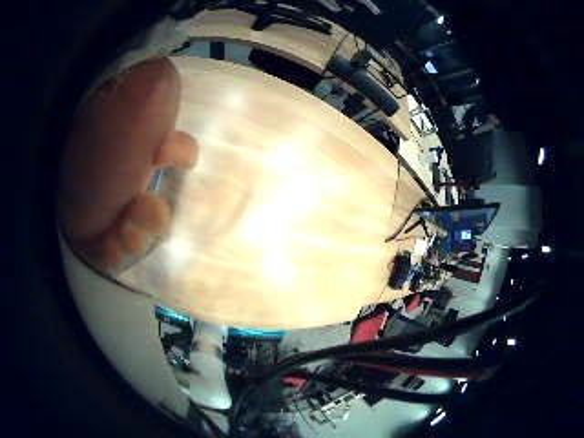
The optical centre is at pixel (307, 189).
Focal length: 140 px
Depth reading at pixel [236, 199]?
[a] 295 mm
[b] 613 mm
[a]
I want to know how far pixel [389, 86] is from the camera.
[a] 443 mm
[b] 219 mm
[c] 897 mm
[a]
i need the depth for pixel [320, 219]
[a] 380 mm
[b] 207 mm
[a]
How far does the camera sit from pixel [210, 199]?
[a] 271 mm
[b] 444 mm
[a]
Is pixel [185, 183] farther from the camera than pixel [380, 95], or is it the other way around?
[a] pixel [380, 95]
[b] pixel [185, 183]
[a]
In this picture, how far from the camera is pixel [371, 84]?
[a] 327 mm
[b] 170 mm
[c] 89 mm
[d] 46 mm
[a]
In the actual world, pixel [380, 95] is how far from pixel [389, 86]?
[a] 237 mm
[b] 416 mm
[a]
